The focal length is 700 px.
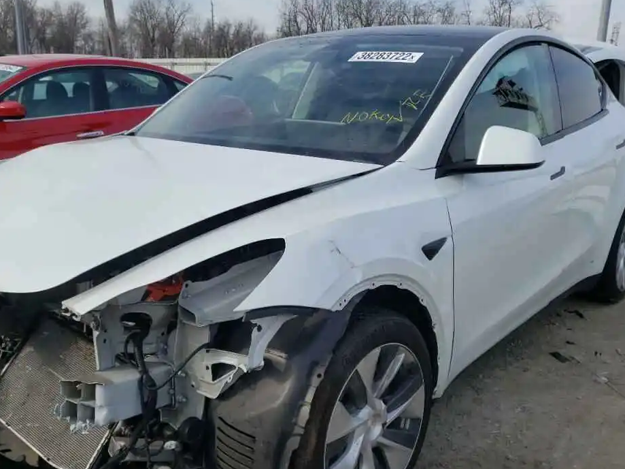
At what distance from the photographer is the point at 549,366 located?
3.90m

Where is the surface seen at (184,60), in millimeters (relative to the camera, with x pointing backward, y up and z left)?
(-33868, 8385, 6173)

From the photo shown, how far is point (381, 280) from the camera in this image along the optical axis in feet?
7.57

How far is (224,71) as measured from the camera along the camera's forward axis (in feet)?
12.5

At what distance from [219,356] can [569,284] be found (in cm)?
259

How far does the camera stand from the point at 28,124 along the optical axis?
628 cm

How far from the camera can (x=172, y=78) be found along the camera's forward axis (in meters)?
7.39

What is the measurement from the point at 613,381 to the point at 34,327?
2943 millimetres

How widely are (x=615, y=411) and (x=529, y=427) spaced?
0.51 meters

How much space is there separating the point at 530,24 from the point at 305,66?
111ft

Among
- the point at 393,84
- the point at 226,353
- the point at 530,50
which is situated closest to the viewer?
the point at 226,353

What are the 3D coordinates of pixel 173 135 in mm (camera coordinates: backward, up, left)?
(-3278, 465, 651)

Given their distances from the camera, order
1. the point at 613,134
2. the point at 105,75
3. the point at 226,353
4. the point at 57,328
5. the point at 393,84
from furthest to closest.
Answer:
the point at 105,75, the point at 613,134, the point at 393,84, the point at 57,328, the point at 226,353

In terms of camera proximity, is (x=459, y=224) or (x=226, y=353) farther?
(x=459, y=224)

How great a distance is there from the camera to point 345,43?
350 centimetres

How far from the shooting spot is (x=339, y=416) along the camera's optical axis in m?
2.22

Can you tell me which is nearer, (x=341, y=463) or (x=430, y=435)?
(x=341, y=463)

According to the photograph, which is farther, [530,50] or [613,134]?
[613,134]

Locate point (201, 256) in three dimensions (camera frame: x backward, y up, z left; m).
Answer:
(-1.99, -0.06, 0.32)

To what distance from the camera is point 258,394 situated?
207 cm

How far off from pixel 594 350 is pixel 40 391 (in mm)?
3146

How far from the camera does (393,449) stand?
2.51 m

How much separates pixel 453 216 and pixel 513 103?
3.09 ft
